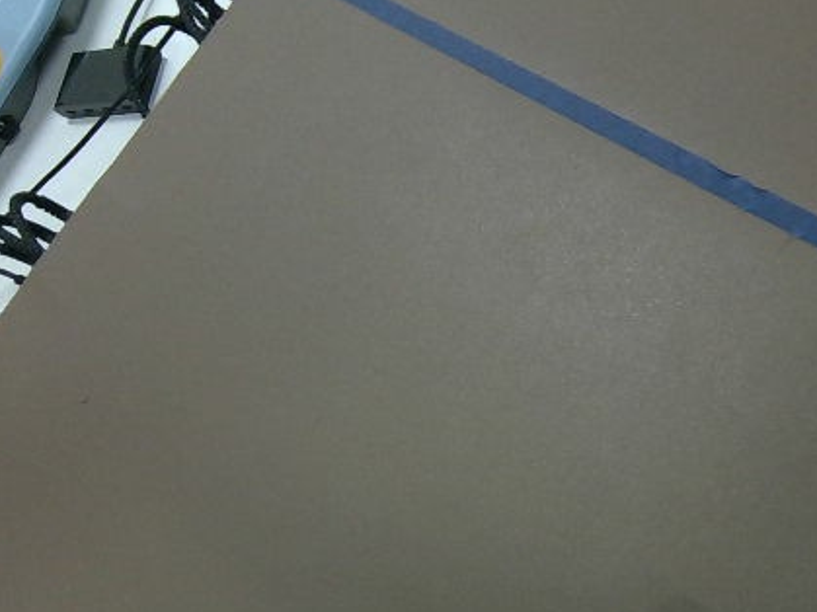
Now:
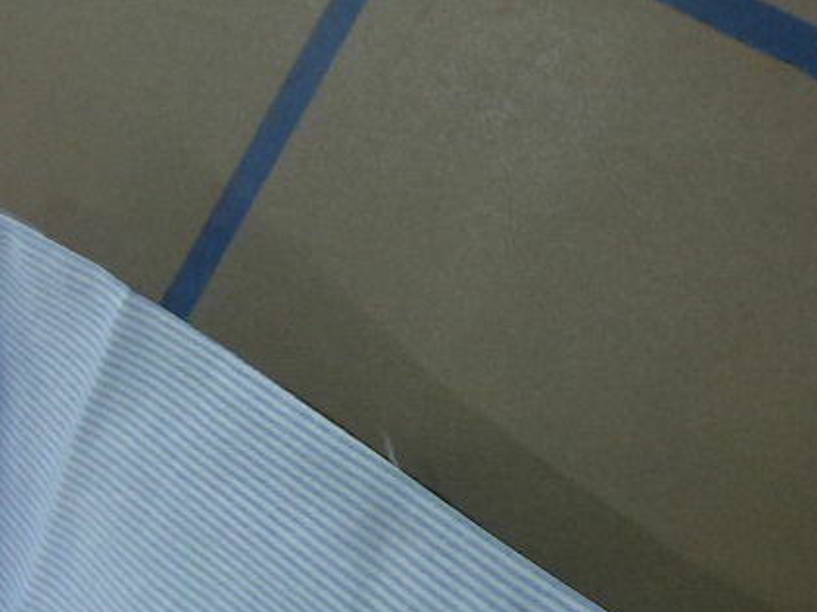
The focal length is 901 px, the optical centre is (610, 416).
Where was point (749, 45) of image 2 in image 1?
out of view
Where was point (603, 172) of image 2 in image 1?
out of view
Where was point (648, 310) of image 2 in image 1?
out of view
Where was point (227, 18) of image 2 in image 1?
out of view
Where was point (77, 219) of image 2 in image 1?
out of view
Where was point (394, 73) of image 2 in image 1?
out of view
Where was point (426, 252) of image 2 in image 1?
out of view
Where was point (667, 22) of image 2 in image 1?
out of view
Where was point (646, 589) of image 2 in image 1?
out of view
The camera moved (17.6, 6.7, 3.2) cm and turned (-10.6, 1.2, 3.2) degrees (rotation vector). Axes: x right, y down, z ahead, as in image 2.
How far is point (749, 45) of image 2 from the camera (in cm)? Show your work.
Same point in image 1: out of view, so can't triangulate
Estimated depth ≈ 19.9 cm
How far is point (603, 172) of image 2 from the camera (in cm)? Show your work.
Same point in image 1: out of view, so can't triangulate
Estimated depth ≈ 20.7 cm
